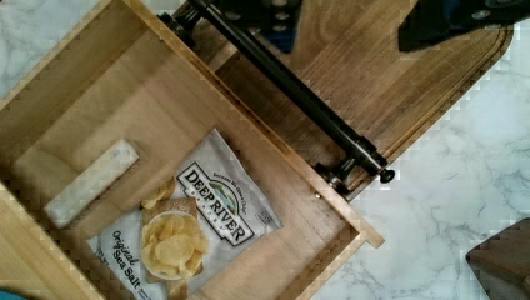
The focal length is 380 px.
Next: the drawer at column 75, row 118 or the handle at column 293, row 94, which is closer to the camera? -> handle
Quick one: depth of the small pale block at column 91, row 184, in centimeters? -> 41.9
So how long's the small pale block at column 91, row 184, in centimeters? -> 11.6
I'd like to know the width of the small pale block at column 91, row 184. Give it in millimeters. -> 30
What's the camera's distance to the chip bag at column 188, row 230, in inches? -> 15.7
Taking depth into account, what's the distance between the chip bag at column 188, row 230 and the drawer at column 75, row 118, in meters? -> 0.201
